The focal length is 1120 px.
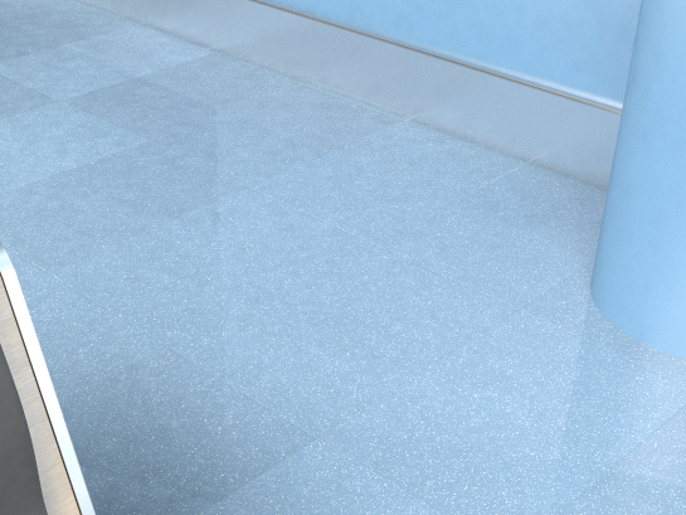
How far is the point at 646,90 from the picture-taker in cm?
254

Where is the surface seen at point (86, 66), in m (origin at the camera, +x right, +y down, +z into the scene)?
(-0.99, -0.73, 4.29)

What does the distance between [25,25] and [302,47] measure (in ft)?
4.34

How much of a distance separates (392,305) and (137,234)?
0.78 meters

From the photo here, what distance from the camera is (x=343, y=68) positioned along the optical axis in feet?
13.3

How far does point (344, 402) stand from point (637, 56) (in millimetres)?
1020

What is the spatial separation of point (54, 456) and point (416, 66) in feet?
8.33

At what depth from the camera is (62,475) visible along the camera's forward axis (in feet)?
5.08

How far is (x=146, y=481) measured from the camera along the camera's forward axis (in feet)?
7.25

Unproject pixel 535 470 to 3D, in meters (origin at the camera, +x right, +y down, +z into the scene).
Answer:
(0.39, 0.44, 2.29)

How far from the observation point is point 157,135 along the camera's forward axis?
12.2 feet

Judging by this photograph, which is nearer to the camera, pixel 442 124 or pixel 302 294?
pixel 302 294

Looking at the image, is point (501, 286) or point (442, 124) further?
point (442, 124)

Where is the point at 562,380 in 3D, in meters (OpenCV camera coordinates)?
(0.50, 0.28, 2.57)

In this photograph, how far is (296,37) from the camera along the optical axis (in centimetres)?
416

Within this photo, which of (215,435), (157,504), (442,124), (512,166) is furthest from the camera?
(442,124)

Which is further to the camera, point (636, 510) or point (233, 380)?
point (233, 380)

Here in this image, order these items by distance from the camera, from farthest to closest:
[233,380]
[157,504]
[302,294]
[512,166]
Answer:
[512,166] → [302,294] → [233,380] → [157,504]

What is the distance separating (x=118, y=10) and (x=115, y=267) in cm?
221

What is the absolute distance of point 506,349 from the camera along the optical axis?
2.68 meters

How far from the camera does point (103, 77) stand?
4192 millimetres

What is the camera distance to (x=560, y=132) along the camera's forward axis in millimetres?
3511

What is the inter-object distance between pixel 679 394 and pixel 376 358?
68 cm
